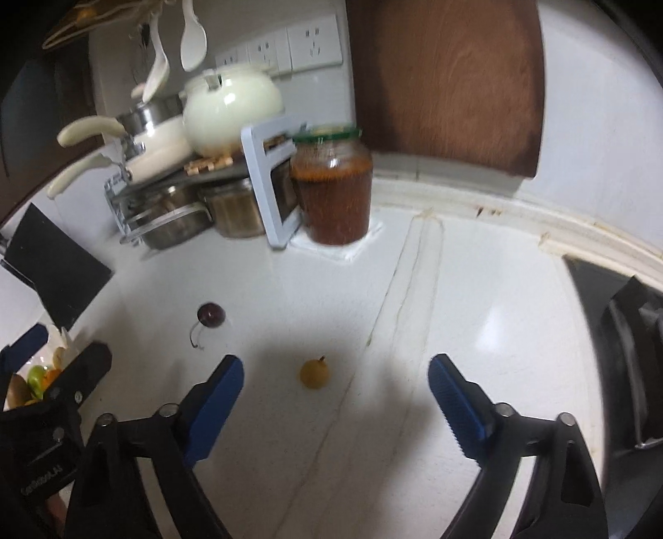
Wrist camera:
1. Set the gripper width for the yellow fruit: how wide is it? Give it in inches. No need to be exact.
1 inch
2. What's the distance from my viewpoint to the yellow fruit? Give it in inches. No need to be exact.
7 inches
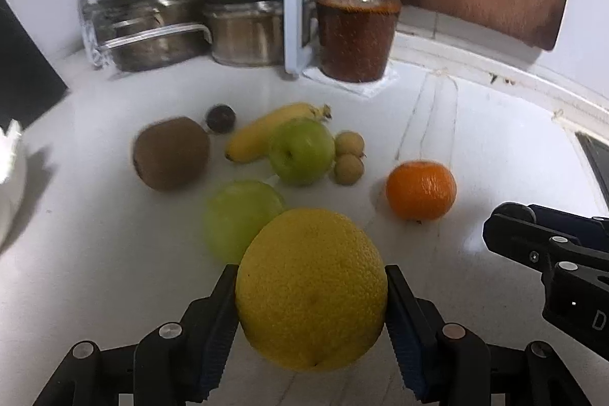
3. Set the gripper width for the big yellow fruit: how wide is it? Give it in inches. No need to be exact.
2 inches
4. What's the distance from my viewpoint to the counter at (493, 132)? Give it in inches. No need to be exact.
12 inches
